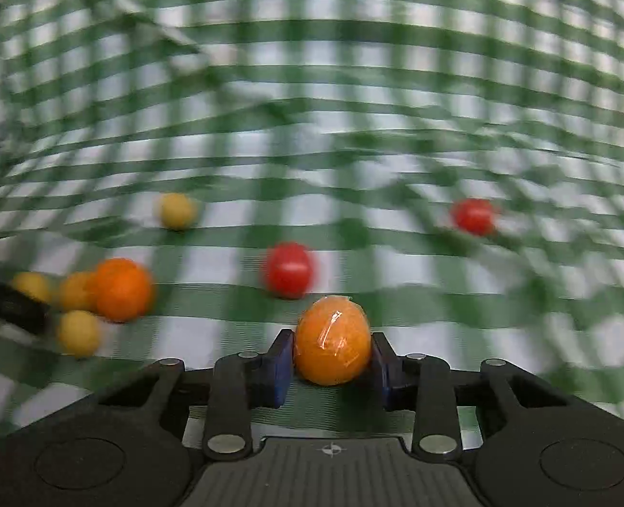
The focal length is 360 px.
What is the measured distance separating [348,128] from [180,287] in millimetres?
232

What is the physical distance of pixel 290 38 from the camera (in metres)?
0.367

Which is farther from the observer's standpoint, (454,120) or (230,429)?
(454,120)

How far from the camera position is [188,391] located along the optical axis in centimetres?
8.7

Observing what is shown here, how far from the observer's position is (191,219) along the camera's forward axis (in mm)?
242

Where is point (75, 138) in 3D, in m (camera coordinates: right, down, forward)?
(-0.304, -0.146, 0.370)

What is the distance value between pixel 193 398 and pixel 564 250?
264 mm

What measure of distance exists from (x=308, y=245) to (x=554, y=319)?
0.513 ft

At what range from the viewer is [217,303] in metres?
0.191

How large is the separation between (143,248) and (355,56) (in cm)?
32.0

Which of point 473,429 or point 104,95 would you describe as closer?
point 473,429

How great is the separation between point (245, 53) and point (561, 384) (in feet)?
1.413

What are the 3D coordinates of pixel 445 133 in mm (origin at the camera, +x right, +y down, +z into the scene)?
(139, -128, 347)

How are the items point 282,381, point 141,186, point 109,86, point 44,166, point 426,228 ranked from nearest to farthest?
1. point 282,381
2. point 426,228
3. point 141,186
4. point 44,166
5. point 109,86

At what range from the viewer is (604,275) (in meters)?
0.196

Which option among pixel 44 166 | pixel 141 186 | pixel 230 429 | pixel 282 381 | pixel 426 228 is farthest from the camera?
pixel 44 166

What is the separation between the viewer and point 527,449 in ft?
0.158

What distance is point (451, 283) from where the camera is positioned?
0.202 m

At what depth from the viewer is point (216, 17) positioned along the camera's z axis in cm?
35.1

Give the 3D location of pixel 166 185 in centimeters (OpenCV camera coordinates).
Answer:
(-12.3, -5.7, 28.2)

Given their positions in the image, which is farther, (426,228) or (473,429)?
(426,228)

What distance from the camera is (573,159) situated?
0.343m
